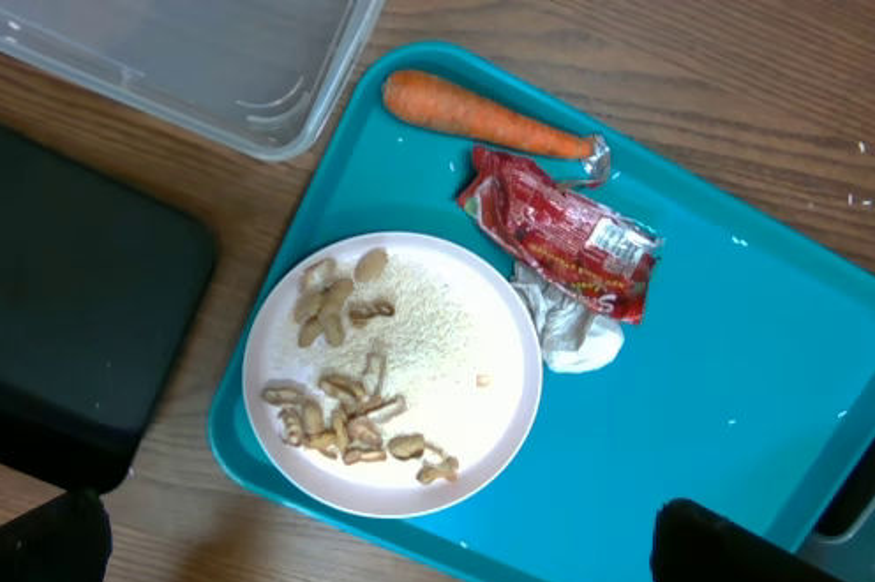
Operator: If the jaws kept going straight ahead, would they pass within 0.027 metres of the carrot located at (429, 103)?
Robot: no
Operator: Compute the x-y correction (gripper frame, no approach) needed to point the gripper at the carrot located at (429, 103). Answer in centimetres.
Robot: The sideways and vertical offset from the gripper's axis to the carrot located at (429, 103) is 2.6 centimetres right and 4.0 centimetres up.
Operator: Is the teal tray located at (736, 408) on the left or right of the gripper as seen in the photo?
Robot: Going by the photo, right.
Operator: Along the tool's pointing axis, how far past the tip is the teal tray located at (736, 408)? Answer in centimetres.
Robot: That'd be 25.6 centimetres.
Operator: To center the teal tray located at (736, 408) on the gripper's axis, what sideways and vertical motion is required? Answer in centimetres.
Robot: It's 24.5 centimetres right and 15.7 centimetres down in the gripper's frame.
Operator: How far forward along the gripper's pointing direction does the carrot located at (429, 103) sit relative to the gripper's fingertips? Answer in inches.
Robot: 10.6 inches.
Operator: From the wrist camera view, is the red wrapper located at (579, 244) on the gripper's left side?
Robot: no
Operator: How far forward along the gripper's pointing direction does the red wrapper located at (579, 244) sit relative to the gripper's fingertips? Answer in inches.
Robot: Approx. 10.5 inches.
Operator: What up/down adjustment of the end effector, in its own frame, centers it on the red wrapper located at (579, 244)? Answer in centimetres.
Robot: It's 4.2 centimetres down.
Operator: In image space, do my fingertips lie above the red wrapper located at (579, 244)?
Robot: No.
